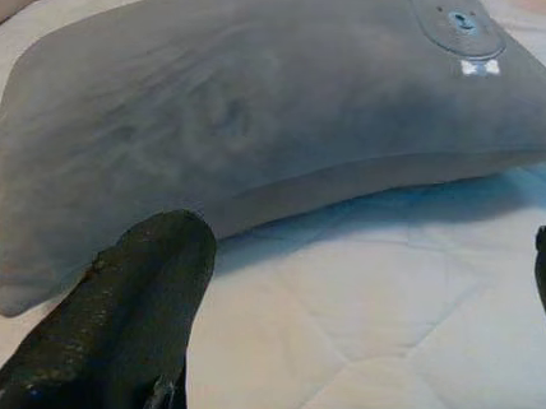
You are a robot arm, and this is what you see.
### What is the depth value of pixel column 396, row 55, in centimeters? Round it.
31

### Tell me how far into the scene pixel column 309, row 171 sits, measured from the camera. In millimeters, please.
322

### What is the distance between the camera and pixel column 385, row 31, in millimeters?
315

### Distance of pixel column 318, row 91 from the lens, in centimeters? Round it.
30

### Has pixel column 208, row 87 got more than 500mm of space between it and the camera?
No

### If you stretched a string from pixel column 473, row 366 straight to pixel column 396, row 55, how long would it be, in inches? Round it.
8

